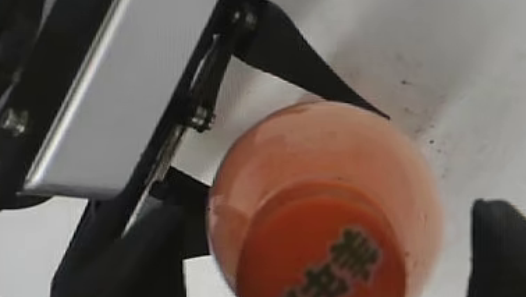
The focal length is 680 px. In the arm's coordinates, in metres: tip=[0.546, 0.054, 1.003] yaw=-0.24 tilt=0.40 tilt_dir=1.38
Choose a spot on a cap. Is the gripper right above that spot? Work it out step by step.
Cap: pixel (322, 280)
Going straight down, the gripper lands at: (330, 256)
Gap right in the image ≈ 0.000 m
Gap up in the image ≈ -0.002 m
Image right, in the arm's axes = (cos(yaw), sin(yaw)) = (cos(-0.24), sin(-0.24)) = (0.971, -0.238)
Image up, in the arm's axes = (-sin(yaw), cos(yaw)) = (0.238, 0.971)
Move = gap right × image right + gap up × image up = 0.000 × (0.971, -0.238) + (-0.002) × (0.238, 0.971) = (0.000, -0.002) m
Target = tip + move = (0.546, 0.054) + (0.000, -0.002) = (0.546, 0.052) m
Length of the move = √(0.000² + (-0.002)²) = 0.002 m
Lined up (within 0.02 m)? 0.002 < 0.02, so yes
